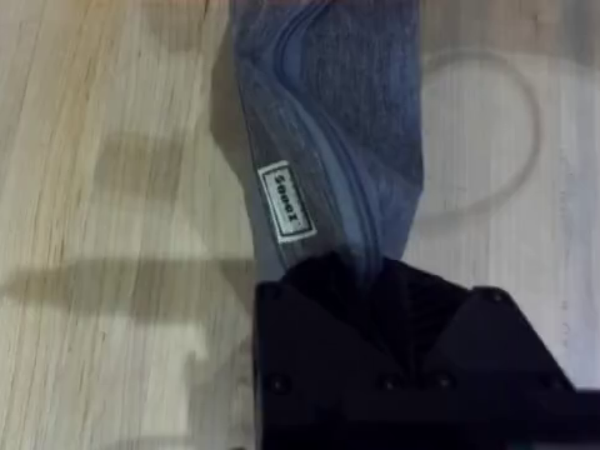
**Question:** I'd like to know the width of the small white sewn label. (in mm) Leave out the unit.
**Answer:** 13

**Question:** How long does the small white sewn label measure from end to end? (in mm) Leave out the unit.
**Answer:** 33

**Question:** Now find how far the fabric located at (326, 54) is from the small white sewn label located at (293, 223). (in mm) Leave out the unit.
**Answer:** 77

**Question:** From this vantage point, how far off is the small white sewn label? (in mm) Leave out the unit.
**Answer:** 180

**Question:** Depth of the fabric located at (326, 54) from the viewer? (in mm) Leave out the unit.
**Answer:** 197

